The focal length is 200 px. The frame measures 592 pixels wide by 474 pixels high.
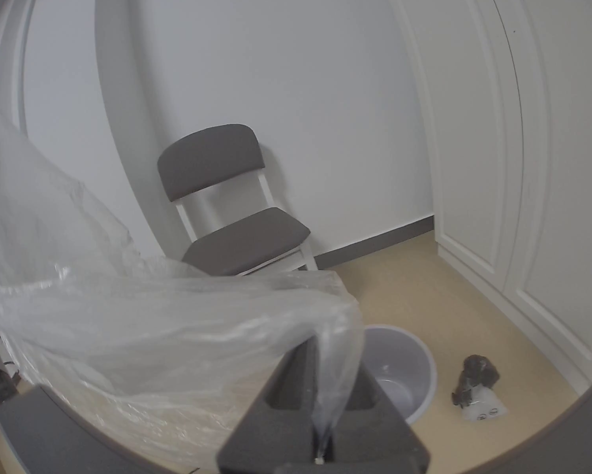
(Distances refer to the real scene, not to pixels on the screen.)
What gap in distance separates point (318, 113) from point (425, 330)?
3.002ft

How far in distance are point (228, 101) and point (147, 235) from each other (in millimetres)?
614

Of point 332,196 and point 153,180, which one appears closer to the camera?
point 153,180

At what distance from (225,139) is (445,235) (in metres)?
0.939

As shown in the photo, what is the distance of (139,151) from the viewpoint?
0.644 metres

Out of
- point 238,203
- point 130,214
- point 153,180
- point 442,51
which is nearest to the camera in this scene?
point 442,51

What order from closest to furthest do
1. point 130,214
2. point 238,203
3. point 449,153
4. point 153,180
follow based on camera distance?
point 449,153, point 130,214, point 153,180, point 238,203

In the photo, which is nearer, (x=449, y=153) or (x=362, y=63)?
(x=449, y=153)

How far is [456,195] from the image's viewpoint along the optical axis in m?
0.557

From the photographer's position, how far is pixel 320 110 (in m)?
0.753

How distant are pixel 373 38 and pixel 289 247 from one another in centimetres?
94.8

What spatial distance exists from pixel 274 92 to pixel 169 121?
0.478m

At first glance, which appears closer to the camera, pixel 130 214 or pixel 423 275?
pixel 130 214

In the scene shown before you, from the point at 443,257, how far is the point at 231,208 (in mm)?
1002

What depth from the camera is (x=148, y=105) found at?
0.699 m

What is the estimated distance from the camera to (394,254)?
3.159ft

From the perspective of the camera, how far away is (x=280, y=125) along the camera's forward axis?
30.64 inches

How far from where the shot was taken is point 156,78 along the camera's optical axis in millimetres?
652

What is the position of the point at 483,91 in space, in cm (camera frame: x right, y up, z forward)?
(44.1, 34.5, 29.1)

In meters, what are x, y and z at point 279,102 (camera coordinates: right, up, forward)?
(-0.078, 0.548, 0.735)

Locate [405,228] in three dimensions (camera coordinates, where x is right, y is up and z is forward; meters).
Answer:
(0.583, 0.040, 0.999)

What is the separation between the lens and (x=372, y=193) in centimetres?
91.5

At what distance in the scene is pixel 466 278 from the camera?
645 millimetres
